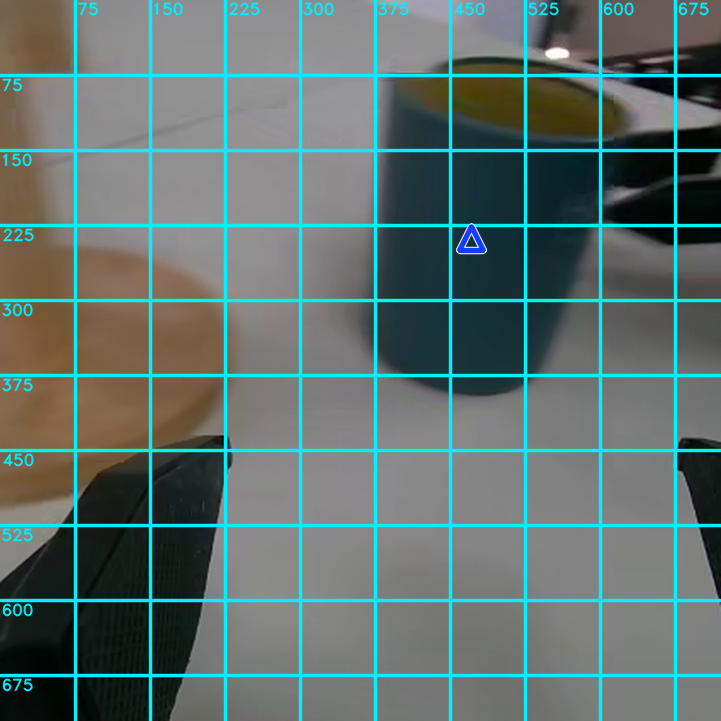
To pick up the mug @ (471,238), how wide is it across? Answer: Approximately 0.066 meters
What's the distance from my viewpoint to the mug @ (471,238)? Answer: Approximately 0.202 meters
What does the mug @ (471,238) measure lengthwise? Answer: Approximately 0.119 meters
